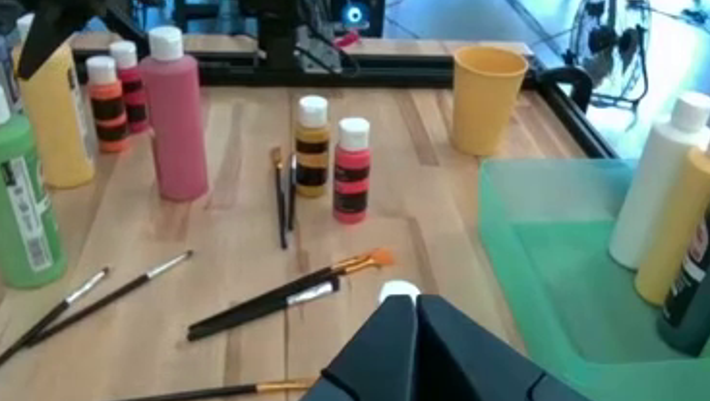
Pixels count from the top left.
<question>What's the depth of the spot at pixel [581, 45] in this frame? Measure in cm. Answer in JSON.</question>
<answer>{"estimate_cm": 259.3}</answer>
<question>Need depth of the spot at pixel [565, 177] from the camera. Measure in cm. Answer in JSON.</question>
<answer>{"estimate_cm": 59.8}</answer>
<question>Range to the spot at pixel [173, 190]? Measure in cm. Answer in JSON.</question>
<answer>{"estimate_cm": 61.1}</answer>
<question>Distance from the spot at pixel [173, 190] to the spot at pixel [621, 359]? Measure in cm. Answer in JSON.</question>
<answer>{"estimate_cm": 42.8}</answer>
